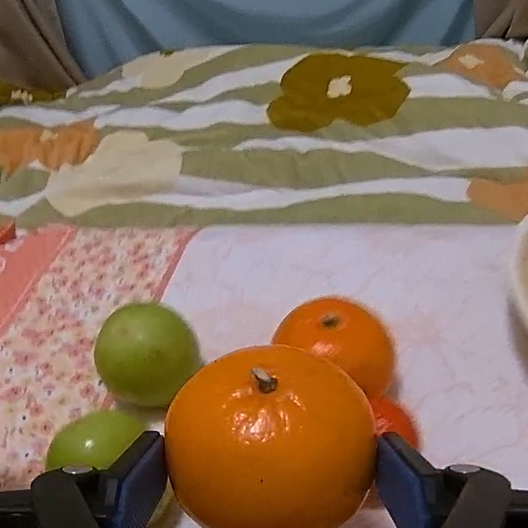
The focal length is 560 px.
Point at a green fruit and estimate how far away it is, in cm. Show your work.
Pixel: (147, 351)
Opposite edges: (111, 392), (177, 314)
Apparent span = sqrt((177 - 111)^2 + (392 - 314)^2) = 102 px
Physical span: about 5.0 cm
Depth = focal length * physical span / apparent span = 560 * 5.0 / 102 = 27.5 cm
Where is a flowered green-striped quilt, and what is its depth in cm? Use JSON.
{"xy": [256, 134], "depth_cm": 90.1}
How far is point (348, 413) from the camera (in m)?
0.129
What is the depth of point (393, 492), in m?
0.118
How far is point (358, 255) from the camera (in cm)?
34.8
